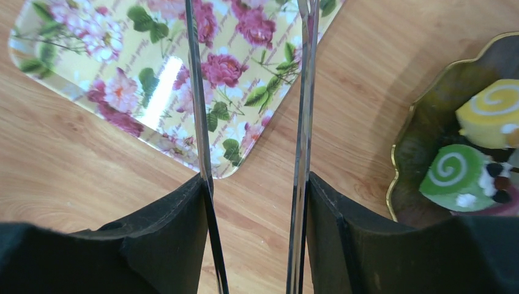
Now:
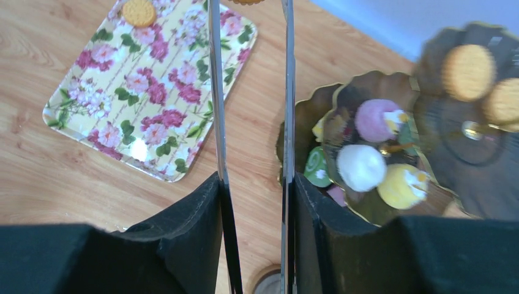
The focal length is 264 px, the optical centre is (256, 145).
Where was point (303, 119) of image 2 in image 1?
[447, 91]
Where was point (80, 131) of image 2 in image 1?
[76, 81]
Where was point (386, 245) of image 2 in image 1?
on the gripper
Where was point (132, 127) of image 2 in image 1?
[157, 81]
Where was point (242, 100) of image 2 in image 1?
[342, 46]
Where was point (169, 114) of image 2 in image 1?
[219, 63]
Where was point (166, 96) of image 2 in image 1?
[214, 29]
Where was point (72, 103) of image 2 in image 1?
[59, 31]
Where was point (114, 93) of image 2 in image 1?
[127, 17]
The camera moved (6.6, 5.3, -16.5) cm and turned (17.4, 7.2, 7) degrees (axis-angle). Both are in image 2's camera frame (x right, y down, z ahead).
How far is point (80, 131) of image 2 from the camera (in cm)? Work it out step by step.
Match in image 1: (76, 81)
Lens distortion: small
Corrected for the turn = (76, 81) rotated by (-17.4, -7.2, -7) degrees = (24, 186)
Disparity in x = 24 - 80 = -56 px
Pixels from centre = 24 - 256 = -232 px
Depth = (focal length × move right - pixels from centre × move ahead) / disparity = (264 × 6.6 - (-232) × (-16.5)) / (-56) = (1742.4 - 3828) / (-56) = -2085.6 / (-56) = 37.2 cm
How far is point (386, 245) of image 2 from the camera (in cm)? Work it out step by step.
Match in image 1: it moves with the camera, so can't triangulate
Depth ≈ 3.9 cm
